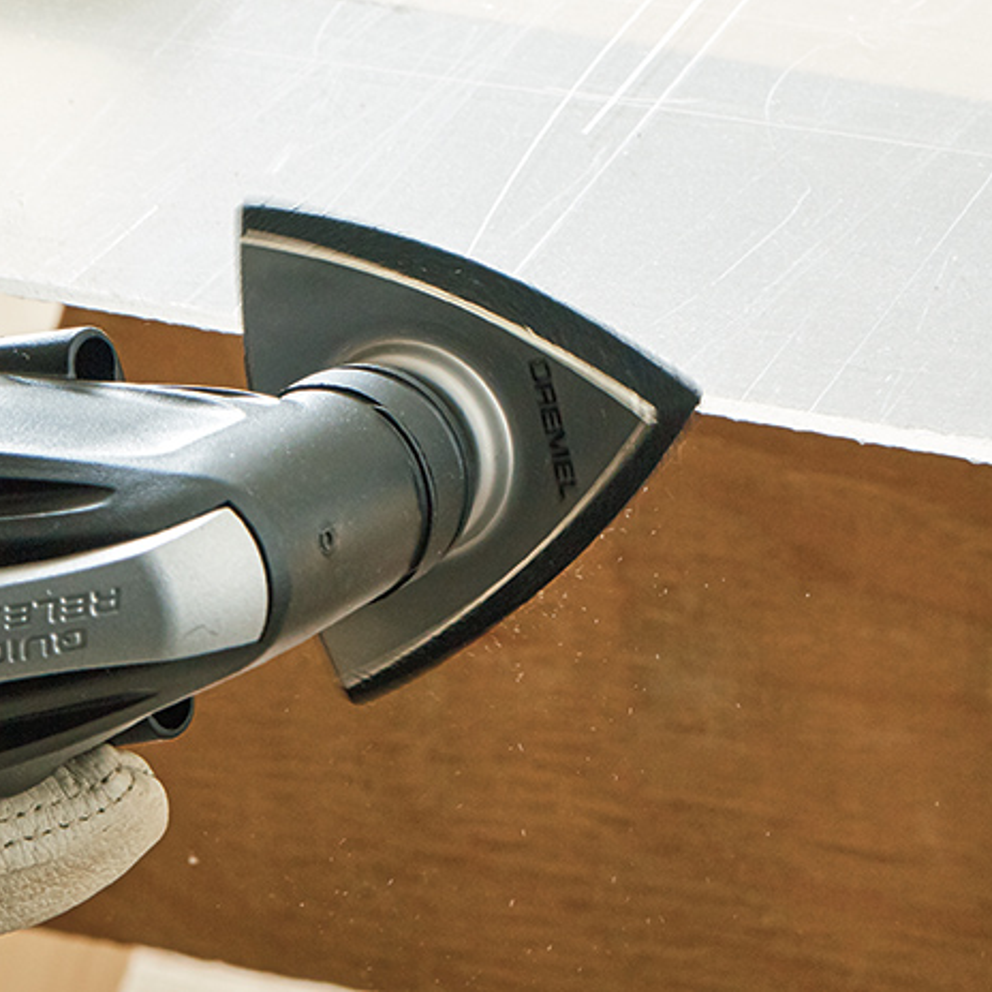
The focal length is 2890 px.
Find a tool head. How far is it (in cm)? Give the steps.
Location: (494, 396)
Edges: (302, 212), (565, 567)
Apparent size = √((565 - 302)² + (567 - 212)²) = 442 px
Actual size ≈ 7.6 cm
Distance from the camera = focal length × actual size / apparent size = 2890 × 7.6 / 442 = 49.7 cm
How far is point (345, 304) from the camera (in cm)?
51.1
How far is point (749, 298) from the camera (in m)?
0.625
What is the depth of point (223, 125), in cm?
67.9
